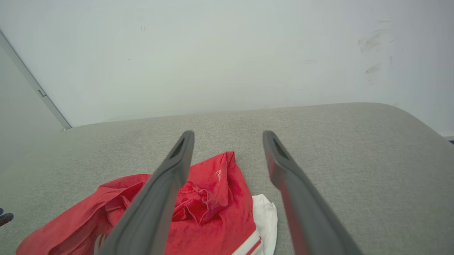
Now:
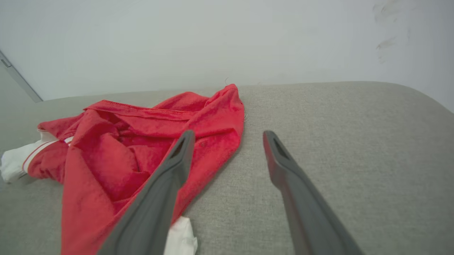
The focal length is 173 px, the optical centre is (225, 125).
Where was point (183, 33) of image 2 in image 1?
[202, 67]
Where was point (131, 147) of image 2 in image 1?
hidden
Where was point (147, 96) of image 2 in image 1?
[177, 121]
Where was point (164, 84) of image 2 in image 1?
[183, 109]
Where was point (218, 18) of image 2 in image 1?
[231, 55]
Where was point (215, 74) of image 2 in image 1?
[228, 99]
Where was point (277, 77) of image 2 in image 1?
[282, 100]
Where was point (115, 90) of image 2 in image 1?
[139, 115]
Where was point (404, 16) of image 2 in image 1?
[385, 47]
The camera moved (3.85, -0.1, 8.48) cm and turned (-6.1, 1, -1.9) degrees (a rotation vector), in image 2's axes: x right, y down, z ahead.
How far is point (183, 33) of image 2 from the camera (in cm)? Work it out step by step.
Match in image 1: (202, 67)
Lens distortion: small
With the camera's turn undone = (202, 67) rotated by (6.1, -1, 1.9) degrees = (200, 45)
Disparity in x = 200 − 183 = 17 px
Pixels from centre = 200 − 225 = -25 px
Depth = (focal length × move right − pixels from centre × move ahead) ÷ disparity = (173 × 3.85 − (-25) × 8.48) ÷ 17 = (666.05 − (-212)) ÷ 17 = 878.05 ÷ 17 = 51.6 cm
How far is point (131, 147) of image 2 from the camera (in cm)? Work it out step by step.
Match in image 1: hidden, so can't triangulate
Depth ≈ 22.0 cm
